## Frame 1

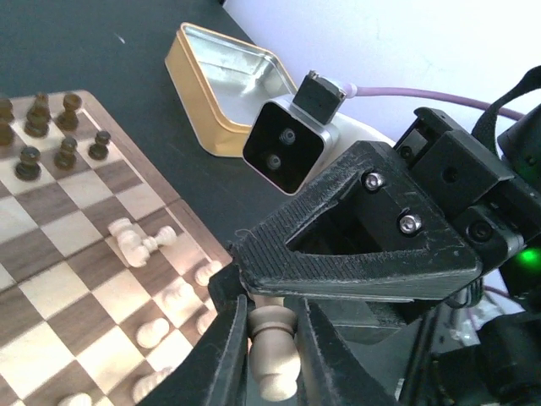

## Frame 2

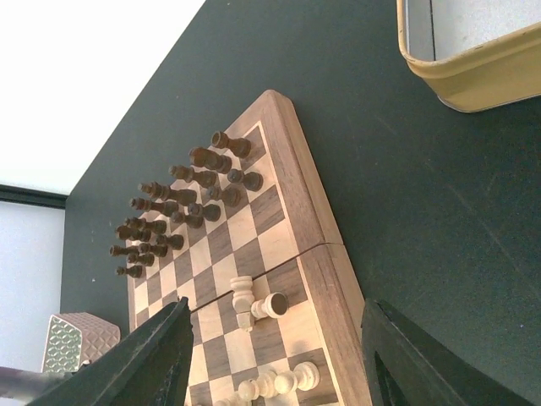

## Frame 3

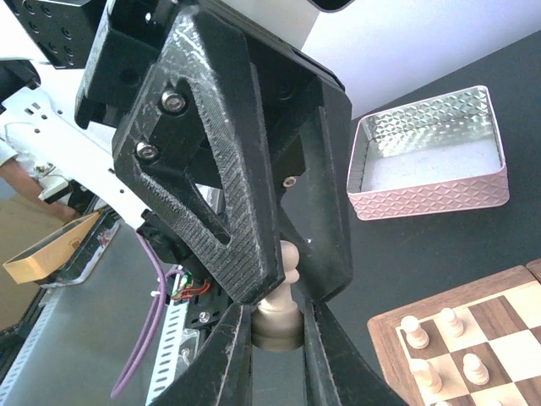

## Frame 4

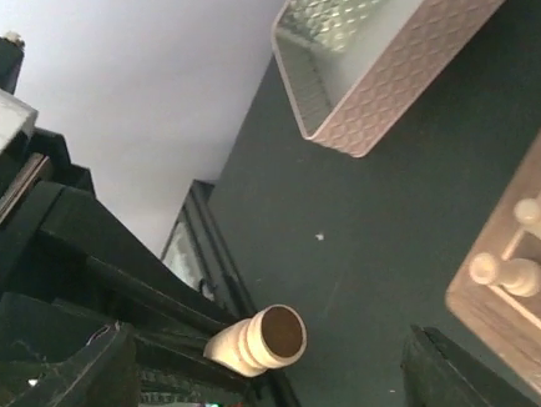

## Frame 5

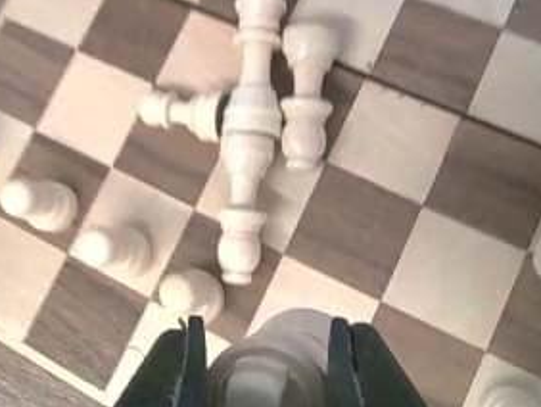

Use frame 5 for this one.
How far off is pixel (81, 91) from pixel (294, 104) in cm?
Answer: 7.4
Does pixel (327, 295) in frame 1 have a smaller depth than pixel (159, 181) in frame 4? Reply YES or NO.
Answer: YES
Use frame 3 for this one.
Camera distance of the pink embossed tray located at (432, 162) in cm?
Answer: 45.0
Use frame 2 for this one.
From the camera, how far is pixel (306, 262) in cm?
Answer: 21.7
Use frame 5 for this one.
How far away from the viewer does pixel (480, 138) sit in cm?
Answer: 21.8
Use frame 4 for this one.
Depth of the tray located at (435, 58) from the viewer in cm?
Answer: 32.6
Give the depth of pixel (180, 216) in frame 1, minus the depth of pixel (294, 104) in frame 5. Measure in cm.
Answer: 8.8
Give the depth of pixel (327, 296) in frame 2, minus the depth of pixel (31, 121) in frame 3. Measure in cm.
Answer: -15.9
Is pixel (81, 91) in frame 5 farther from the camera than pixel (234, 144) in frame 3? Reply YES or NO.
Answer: YES
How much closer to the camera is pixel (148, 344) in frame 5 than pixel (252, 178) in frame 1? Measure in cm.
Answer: 20.7
